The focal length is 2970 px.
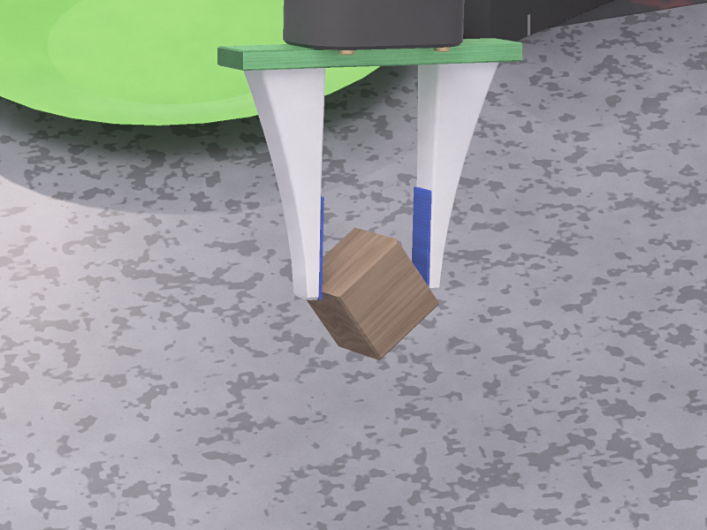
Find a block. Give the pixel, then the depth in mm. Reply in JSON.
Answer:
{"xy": [371, 293], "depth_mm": 916}

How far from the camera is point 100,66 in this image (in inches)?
52.42

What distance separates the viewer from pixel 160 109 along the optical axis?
128.6 centimetres

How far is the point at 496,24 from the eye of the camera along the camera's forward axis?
1.333 m

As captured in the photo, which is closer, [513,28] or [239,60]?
[239,60]

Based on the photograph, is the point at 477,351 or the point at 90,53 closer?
the point at 477,351

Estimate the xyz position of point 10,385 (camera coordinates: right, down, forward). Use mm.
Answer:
(-131, 46, 1132)

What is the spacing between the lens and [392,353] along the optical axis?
1.141m

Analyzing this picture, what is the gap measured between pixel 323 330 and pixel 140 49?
24.0 cm

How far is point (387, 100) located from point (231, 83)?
0.070 meters

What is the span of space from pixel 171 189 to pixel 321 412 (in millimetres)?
177

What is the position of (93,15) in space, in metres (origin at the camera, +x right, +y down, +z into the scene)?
(-0.120, -0.115, 1.373)

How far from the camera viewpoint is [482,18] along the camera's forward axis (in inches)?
52.49

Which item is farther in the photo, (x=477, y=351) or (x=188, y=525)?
(x=477, y=351)

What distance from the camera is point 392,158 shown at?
4.148ft

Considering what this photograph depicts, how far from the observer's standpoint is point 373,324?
918 millimetres

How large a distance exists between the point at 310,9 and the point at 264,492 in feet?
0.775

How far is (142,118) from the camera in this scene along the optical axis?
1.262 meters
